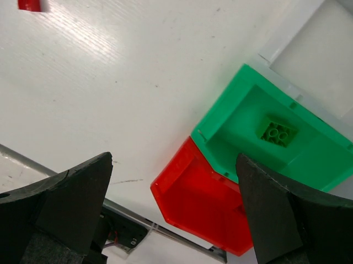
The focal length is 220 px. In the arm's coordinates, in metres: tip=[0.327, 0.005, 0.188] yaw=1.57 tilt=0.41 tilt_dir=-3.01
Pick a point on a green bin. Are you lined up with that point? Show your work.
Green bin: pixel (325, 160)
Going straight down, the gripper lands at: (186, 87)
Gap right in the picture ≈ 0.192 m
Gap up in the picture ≈ -0.086 m
Picture right, in the arm's axes = (cos(yaw), sin(yaw)) = (cos(1.57), sin(1.57)) = (0.001, 1.000)
Picture up, in the arm's axes = (-sin(yaw), cos(yaw)) = (-1.000, 0.001)
Move = gap right × picture right + gap up × picture up = 0.192 × (0.001, 1.000) + (-0.086) × (-1.000, 0.001) = (0.086, 0.192) m
New position = tip + move = (0.327, 0.005) + (0.086, 0.192) = (0.413, 0.197) m
Distance to move = √(0.086² + 0.192²) = 0.210 m
Lined up (within 0.02 m)? 0.210 ≥ 0.02, so no
